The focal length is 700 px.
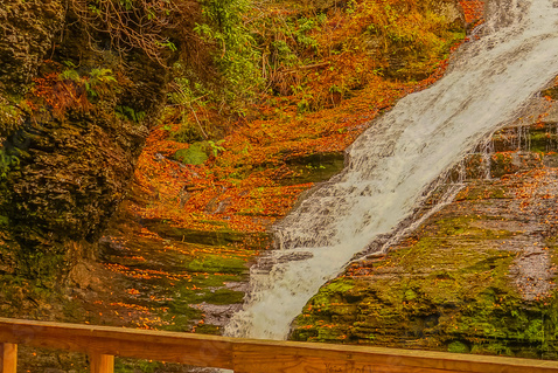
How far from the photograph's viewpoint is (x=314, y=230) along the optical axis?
14207mm

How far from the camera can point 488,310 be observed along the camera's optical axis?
10082 mm

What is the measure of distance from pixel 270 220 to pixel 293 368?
1196cm

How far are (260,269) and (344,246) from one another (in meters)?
1.70

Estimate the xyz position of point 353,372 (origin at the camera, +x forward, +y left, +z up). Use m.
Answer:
(2.98, -0.32, -0.78)

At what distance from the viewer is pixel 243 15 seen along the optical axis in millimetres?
11730

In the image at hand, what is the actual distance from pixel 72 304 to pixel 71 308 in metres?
0.08

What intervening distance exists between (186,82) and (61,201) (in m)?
3.14

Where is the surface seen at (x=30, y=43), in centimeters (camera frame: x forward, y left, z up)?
(884, 312, 180)

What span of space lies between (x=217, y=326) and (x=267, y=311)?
95 cm

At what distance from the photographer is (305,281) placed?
41.0 feet

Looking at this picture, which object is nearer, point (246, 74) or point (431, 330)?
point (431, 330)

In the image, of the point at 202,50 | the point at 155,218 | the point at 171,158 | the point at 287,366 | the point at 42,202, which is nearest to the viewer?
the point at 287,366

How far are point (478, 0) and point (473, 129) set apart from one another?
26.1 ft

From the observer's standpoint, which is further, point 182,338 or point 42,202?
point 42,202

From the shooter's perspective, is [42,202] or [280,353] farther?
[42,202]

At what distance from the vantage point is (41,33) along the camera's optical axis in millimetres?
8944

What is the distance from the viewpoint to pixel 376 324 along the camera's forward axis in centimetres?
1068

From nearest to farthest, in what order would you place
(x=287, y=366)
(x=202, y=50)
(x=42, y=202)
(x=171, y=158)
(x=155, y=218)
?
1. (x=287, y=366)
2. (x=42, y=202)
3. (x=202, y=50)
4. (x=155, y=218)
5. (x=171, y=158)

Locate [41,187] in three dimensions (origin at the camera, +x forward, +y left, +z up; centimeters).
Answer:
(994, 333, -1)

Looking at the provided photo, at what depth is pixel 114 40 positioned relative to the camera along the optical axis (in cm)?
1124

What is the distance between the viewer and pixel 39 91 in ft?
32.9

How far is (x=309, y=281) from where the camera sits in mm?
12480
